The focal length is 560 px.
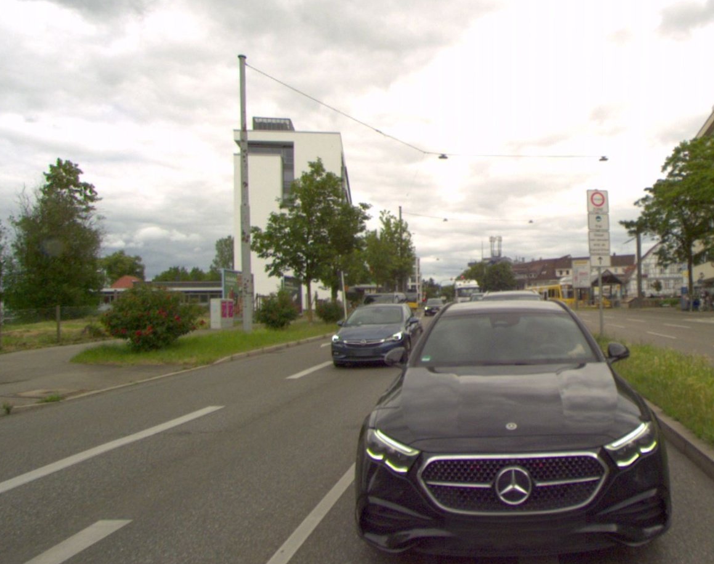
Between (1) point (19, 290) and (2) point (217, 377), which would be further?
(1) point (19, 290)

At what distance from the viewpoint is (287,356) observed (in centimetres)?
1788

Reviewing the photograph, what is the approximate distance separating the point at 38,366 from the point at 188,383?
590cm

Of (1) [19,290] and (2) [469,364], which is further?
(1) [19,290]

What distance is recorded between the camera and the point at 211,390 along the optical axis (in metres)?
12.0

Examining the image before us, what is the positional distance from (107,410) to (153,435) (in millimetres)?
2555

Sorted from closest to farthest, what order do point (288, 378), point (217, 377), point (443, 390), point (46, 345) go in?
point (443, 390) → point (288, 378) → point (217, 377) → point (46, 345)

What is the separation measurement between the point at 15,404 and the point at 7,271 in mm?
48181

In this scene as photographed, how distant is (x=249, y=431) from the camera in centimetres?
783

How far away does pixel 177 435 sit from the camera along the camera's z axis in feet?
26.5

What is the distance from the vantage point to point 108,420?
9571 millimetres

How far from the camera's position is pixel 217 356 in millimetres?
16645

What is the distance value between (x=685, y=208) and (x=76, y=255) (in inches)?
1955

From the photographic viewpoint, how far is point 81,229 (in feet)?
203

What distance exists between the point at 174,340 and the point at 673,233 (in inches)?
1545

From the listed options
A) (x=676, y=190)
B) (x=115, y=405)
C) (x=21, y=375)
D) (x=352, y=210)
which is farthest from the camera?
(x=676, y=190)

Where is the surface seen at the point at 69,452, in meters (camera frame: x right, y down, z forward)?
(-3.15, 2.01, 7.59)

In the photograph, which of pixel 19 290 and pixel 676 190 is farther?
pixel 19 290

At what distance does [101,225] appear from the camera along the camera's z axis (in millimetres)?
62515

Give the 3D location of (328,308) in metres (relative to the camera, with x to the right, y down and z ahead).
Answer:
(-1.06, 1.51, 33.22)

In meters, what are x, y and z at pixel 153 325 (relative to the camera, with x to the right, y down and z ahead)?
(-5.10, 1.21, 17.10)

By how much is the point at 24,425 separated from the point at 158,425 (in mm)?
2221

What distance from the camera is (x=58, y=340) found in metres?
22.2
